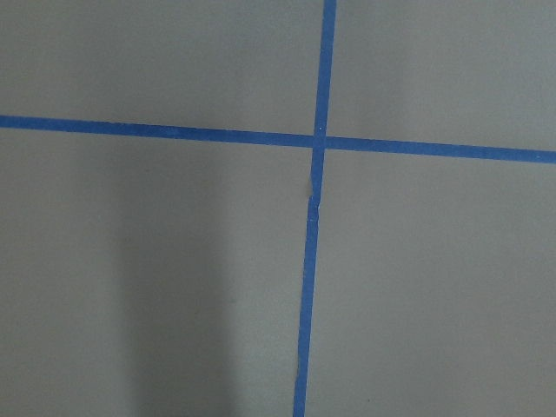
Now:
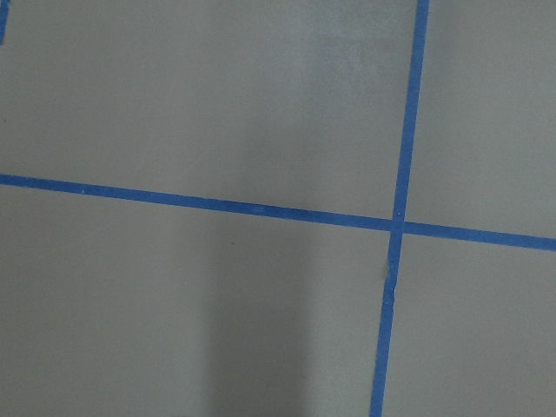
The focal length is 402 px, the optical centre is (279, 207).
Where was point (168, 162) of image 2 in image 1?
[65, 83]
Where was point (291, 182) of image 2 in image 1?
[205, 99]
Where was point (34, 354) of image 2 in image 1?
out of view
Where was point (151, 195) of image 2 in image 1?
[49, 121]
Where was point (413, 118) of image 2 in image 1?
[331, 25]
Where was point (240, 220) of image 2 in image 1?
[152, 144]
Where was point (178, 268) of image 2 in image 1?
[89, 201]
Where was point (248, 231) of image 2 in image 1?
[162, 156]
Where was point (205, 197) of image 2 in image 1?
[111, 121]
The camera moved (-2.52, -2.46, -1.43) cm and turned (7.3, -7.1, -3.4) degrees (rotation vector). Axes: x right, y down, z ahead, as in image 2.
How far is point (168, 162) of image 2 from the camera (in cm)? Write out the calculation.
In image 1: (65, 83)
Lens distortion: small
With the camera's turn undone = (65, 83) rotated by (-7.3, 7.1, 3.4) degrees = (136, 132)
Parallax in x = 136 - 168 = -32 px
Pixels from centre = 136 - 279 = -143 px
Depth = (focal length · move right - pixels from centre · move ahead) / parallax = (402 · (-2.52) - (-143) · (-1.43)) / (-32) = (-1013.04 - 204.49) / (-32) = -1217.53 / (-32) = 38.0 cm
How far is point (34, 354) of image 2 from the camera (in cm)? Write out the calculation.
In image 1: out of view, so can't triangulate
Estimated depth ≈ 37.5 cm
